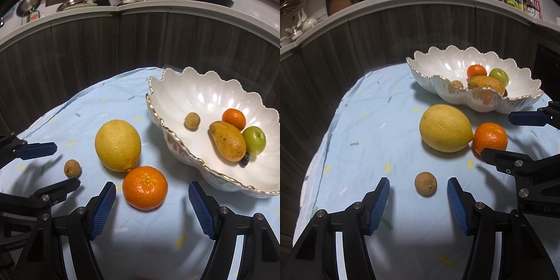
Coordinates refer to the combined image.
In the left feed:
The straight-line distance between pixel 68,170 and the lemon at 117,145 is 7.1 centimeters.
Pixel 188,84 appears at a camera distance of 25.1 centimeters.
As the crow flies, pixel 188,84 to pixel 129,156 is 21.0 centimeters.
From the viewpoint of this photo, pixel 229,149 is 14.5 centimeters away.
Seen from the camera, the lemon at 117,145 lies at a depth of 13.1 centimeters.
